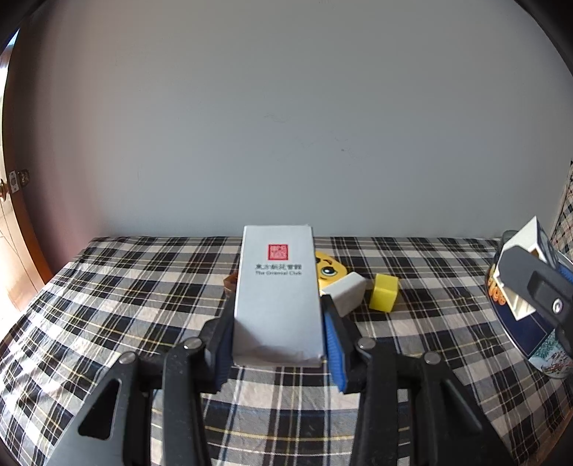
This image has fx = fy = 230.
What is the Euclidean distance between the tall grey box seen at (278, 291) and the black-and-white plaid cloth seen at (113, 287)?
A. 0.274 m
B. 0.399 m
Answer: A
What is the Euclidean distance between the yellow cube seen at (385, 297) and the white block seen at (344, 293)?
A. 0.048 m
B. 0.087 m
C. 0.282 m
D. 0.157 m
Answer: A
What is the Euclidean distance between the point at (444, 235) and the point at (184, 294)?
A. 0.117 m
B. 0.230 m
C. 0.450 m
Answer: C
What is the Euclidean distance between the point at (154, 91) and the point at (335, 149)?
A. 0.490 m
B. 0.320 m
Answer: B
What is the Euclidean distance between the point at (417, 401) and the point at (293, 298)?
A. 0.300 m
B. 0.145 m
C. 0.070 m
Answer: C
